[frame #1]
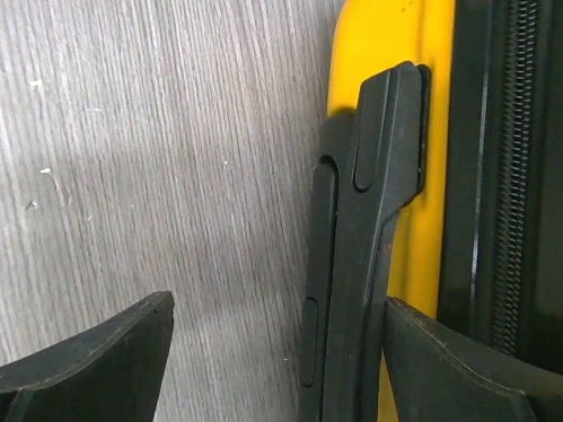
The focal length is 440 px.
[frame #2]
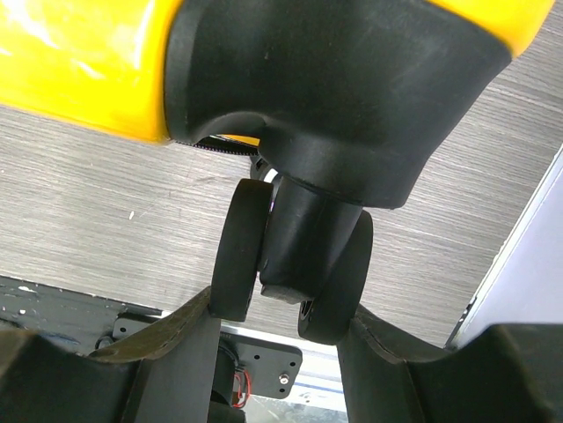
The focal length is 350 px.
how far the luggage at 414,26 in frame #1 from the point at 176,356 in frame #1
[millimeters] The distance separating the luggage at 414,26 in frame #1 and the point at 176,356 in frame #1 is roughly 170 mm.
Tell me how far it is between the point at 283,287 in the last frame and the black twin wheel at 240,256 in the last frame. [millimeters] The segment joining the point at 283,287 in the last frame and the black twin wheel at 240,256 in the last frame has a length of 16 mm.
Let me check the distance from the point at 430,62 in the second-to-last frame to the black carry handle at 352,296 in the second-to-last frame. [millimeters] The distance from the point at 430,62 in the second-to-last frame to the black carry handle at 352,296 in the second-to-last frame is 82 mm.
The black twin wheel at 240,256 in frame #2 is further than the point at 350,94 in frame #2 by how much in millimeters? Behind the point at 350,94 in frame #2, at a greater camera distance, sits the black twin wheel at 240,256 in frame #2, by 36 mm.
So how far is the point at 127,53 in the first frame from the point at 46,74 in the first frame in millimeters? The actual distance between the point at 127,53 in the first frame and the point at 46,74 in the first frame is close to 33 mm.
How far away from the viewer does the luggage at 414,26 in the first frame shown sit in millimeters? Seen from the camera, the luggage at 414,26 in the first frame shown lies at a depth of 158 mm.
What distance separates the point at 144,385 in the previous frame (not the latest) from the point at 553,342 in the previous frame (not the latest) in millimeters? The distance from the point at 144,385 in the previous frame (not the latest) to the point at 553,342 in the previous frame (not the latest) is 107 mm.
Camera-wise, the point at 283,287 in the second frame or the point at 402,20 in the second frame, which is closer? Depth-wise, of the point at 283,287 in the second frame and the point at 402,20 in the second frame, the nearer is the point at 402,20 in the second frame.
